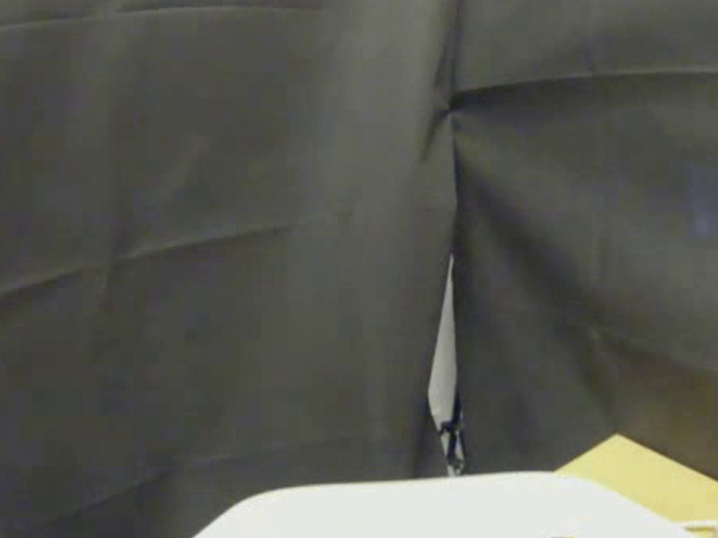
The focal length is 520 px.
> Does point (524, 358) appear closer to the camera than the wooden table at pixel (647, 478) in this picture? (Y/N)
N.
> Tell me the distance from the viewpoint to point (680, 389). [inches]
Looks like 20.9 inches.
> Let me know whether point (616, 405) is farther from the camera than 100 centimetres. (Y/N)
N.
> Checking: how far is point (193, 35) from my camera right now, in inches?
Looks like 24.1 inches.
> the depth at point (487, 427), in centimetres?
The camera is 84.8 centimetres from point (487, 427).
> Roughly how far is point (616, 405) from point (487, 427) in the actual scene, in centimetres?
I get 28.7 centimetres.
